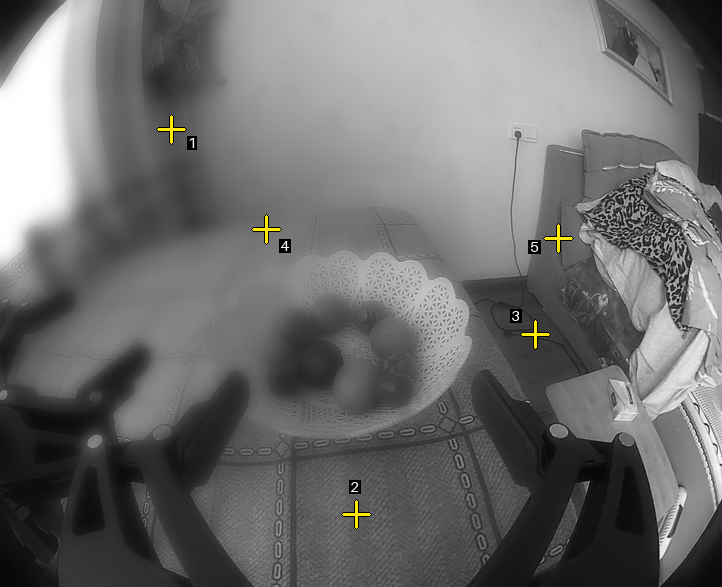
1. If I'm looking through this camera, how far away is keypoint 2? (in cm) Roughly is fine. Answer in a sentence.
It's roughly 13cm from the lens.
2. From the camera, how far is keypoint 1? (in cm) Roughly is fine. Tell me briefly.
Approximately 84cm.
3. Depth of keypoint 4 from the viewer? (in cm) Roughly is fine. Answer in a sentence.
It's 56cm away.
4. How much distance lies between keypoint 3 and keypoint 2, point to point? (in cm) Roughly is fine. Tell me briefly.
137cm
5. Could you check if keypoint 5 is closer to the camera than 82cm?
no
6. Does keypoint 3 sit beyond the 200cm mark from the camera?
no
